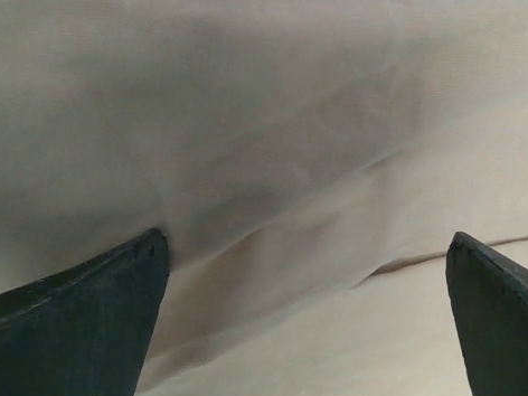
- If we only count the gripper's forward direction, how far is the cloth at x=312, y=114 from the fingertips?
- roughly 31 millimeters
